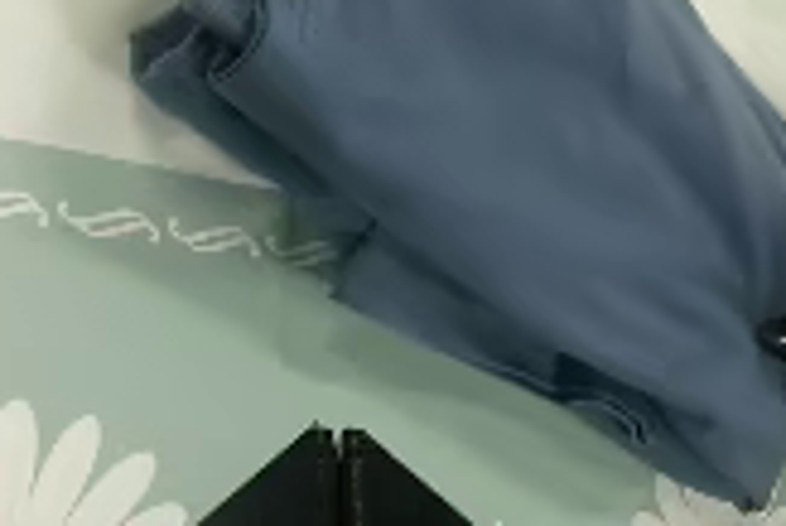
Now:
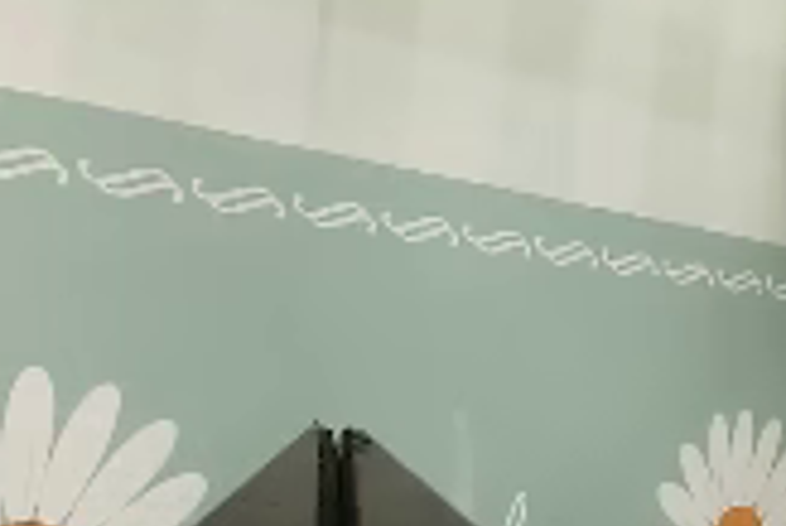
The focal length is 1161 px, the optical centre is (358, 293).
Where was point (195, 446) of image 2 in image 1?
[173, 477]
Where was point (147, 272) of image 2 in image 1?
[125, 309]
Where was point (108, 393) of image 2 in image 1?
[89, 426]
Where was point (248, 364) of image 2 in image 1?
[225, 397]
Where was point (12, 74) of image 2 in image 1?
out of view
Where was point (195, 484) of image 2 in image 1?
[175, 513]
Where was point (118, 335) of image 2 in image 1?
[98, 370]
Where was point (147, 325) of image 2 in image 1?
[126, 360]
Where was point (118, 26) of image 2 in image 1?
[96, 76]
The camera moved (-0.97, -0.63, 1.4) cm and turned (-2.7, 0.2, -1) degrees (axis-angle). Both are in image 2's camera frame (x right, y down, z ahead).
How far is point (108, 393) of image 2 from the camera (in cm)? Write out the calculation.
In image 1: (89, 426)
Lens distortion: small
With the camera's turn undone = (89, 426) rotated by (2.7, -0.2, 1) degrees = (84, 366)
Shift in y = 366 - 393 = -27 px
Pixels from centre = 366 - 293 = 73 px
Depth = (focal length · move down - pixels from centre · move ahead) / shift = (1161 · (-0.63) - 73 · 1.4) / (-27) = (-731.43 - 102.2) / (-27) = -833.63 / (-27) = 30.9 cm
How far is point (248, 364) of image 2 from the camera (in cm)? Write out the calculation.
In image 1: (225, 397)
Lens distortion: small
With the camera's turn undone = (225, 397) rotated by (2.7, -0.2, 1) degrees = (220, 340)
Shift in x = 220 - 248 = -28 px
Pixels from centre = 220 - 358 = -138 px
Depth = (focal length · move right - pixels from centre · move ahead) / shift = (1161 · (-0.97) - (-138) · 1.4) / (-28) = (-1126.17 - (-193.2)) / (-28) = -932.97 / (-28) = 33.3 cm
